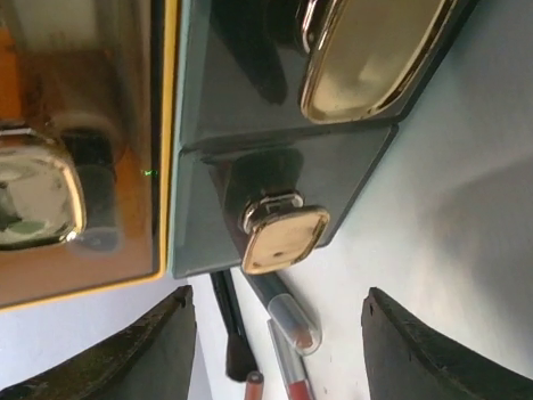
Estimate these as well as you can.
(1) To bring the camera into contact with one of the brush at 230,332 or the gold handle at 283,237, which needs more travel?
Solution: the brush
(2) Would a depth camera at this viewpoint give the gold handle at 283,237 a lesser depth reading than the brush at 230,332?
Solution: yes
